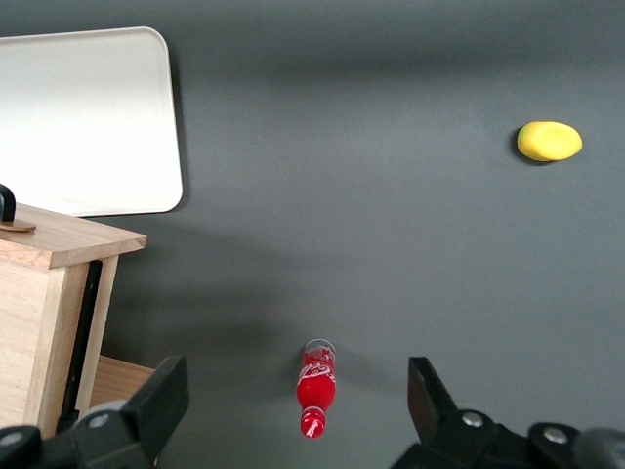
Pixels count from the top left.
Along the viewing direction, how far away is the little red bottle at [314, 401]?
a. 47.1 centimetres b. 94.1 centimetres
a. 47.1 centimetres
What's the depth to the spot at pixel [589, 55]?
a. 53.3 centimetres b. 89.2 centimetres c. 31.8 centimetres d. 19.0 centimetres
a. 53.3 centimetres
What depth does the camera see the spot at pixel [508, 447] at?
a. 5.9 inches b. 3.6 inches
b. 3.6 inches
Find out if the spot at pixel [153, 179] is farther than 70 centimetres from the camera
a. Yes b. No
b. No
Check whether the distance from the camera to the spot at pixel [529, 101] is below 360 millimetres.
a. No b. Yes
a. No
